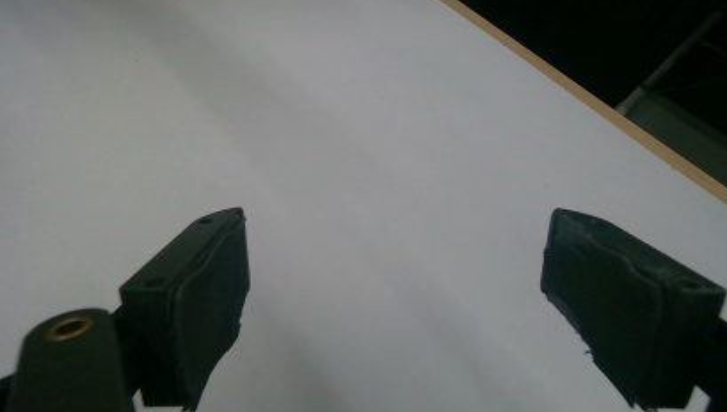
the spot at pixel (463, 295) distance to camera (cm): 18.1
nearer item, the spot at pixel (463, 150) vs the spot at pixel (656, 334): spot at pixel (656, 334)
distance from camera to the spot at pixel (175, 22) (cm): 25.5
